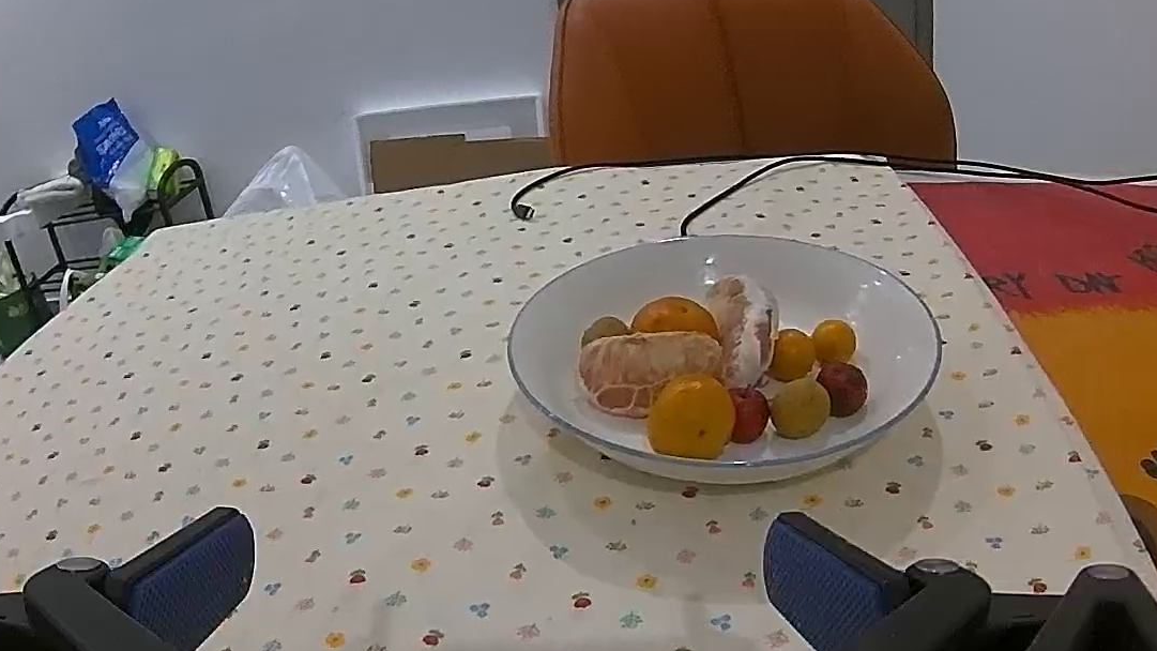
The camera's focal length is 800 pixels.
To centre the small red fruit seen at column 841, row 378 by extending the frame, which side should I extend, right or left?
right
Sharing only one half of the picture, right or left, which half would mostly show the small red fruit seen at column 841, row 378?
right
